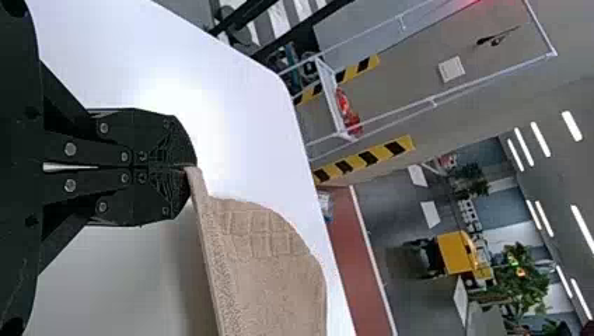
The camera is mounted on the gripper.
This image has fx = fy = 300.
- Camera-to-spot at pixel (171, 244) range in meters?
- Estimated at 0.28 meters.
- The spot at pixel (447, 23) vs the spot at pixel (93, 247), which is nearer the lens?
- That would be the spot at pixel (93, 247).
- distance camera the spot at pixel (321, 181)
Measure in meters.
- 2.28 meters from the camera.
- i need the depth for the spot at pixel (346, 233)
Measure in meters.
- I'd say 2.59 meters.
- Nearer to camera: the spot at pixel (397, 289), or the spot at pixel (499, 290)?
- The spot at pixel (397, 289) is nearer.
- Could you work out the distance between the spot at pixel (499, 290) and the spot at pixel (321, 181) in meters?
- Straight line: 7.16 meters.
- Tell me the distance between the spot at pixel (397, 289) and the spot at pixel (171, 244). Measure in meters.
- Roughly 3.40 meters in a straight line.
